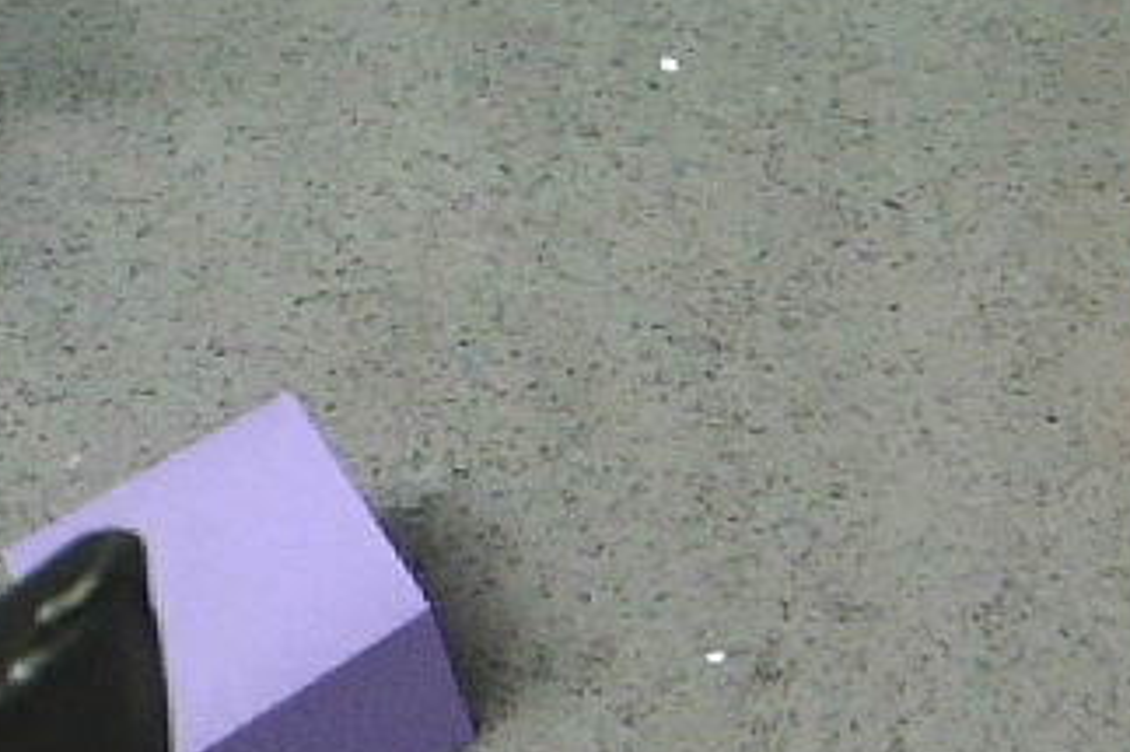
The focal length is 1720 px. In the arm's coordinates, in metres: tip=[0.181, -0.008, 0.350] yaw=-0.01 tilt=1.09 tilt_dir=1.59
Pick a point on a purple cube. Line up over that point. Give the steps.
Purple cube: pixel (313, 683)
Going straight down, the gripper lands: below the picture
Gap right in the picture ≈ -0.089 m
Gap up in the picture ≈ 0.083 m
Picture right, in the arm's axes = (cos(yaw), sin(yaw)) = (cos(-0.01), sin(-0.01)) = (1.000, -0.010)
Picture up, in the arm's axes = (-sin(yaw), cos(yaw)) = (0.010, 1.000)
Move = gap right × picture right + gap up × picture up = -0.089 × (1.000, -0.010) + 0.083 × (0.010, 1.000) = (-0.088, 0.084) m
New position = tip + move = (0.181, -0.008) + (-0.088, 0.084) = (0.093, 0.076) m
Distance to move = √((-0.088)² + 0.084²) = 0.122 m
Lined up before the move (within 0.02 m)? 0.122 ≥ 0.02, so no
